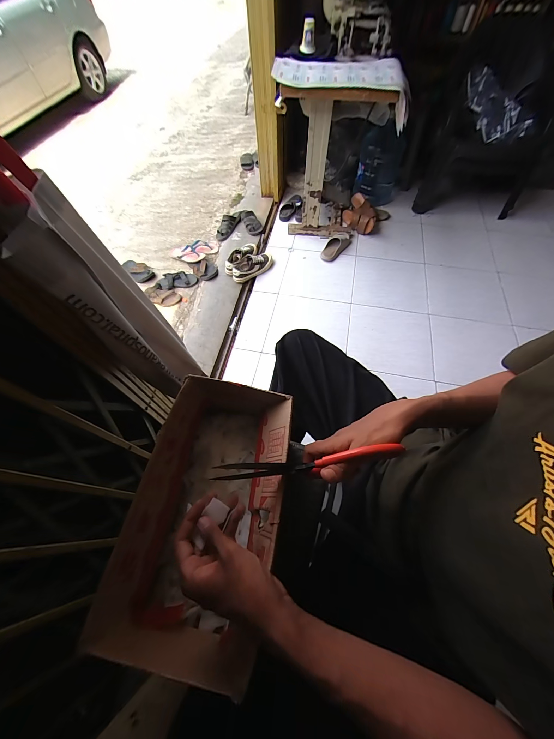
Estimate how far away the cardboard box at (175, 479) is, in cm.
39.0
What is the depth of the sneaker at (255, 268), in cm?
156.3
